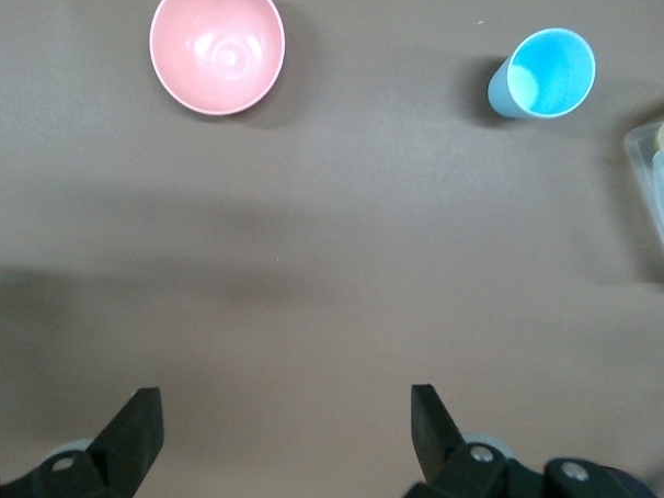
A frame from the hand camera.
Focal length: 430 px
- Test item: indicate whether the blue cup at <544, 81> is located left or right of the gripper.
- Right
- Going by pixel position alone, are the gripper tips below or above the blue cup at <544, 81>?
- Below
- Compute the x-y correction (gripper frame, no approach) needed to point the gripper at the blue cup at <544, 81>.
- Right 9.8 inches; up 7.4 inches
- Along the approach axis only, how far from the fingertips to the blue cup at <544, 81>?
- About 11.5 inches
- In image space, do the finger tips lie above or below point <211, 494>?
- Above
